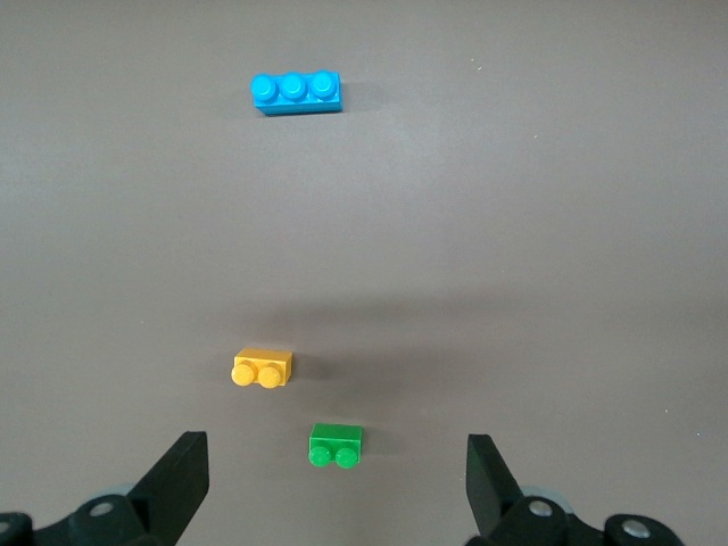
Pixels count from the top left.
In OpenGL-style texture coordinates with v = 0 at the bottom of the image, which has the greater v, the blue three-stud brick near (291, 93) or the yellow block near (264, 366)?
the blue three-stud brick
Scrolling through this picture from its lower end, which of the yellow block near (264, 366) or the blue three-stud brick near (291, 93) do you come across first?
the yellow block
